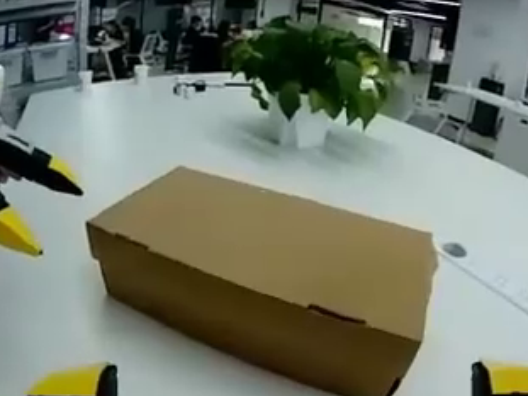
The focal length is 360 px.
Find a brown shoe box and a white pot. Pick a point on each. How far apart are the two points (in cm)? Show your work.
Brown shoe box: at (267, 277), depth: about 25.5 cm
White pot: at (303, 128), depth: about 77.6 cm
Difference in the image plane: about 23.5 cm
Depth difference = 77.6 - 25.5 = 52.1 cm
Straight-line distance = sqrt(difference in the image plane^2 + depth difference^2) = sqrt(23.5^2 + 52.1^2) = 57.2 cm
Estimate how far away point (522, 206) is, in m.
0.66
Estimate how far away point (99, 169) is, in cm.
60.8
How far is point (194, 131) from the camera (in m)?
0.84
